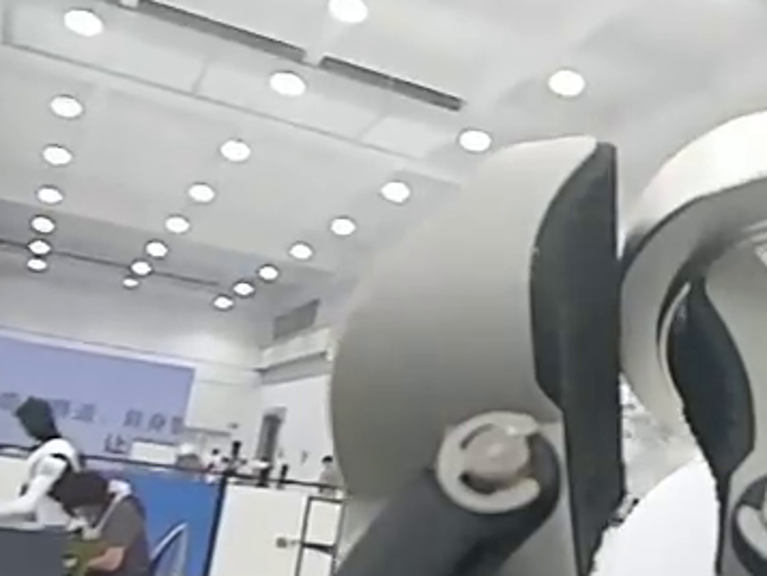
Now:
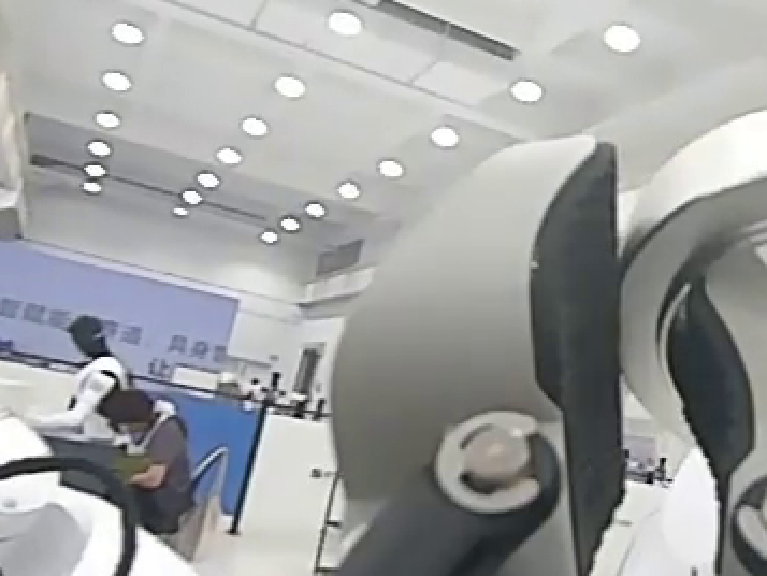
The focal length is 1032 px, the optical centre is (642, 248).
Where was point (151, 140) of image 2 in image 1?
[96, 213]
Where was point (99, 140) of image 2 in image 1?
[43, 216]
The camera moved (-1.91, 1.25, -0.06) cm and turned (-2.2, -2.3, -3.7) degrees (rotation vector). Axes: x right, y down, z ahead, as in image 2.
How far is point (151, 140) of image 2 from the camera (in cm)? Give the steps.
Same point in image 1: (96, 213)
Lens distortion: too large to triangulate
Depth by eye ≈ 776.6 cm
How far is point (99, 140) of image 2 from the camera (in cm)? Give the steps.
Same point in image 1: (43, 216)
Lens distortion: too large to triangulate
Depth by eye ≈ 772.5 cm
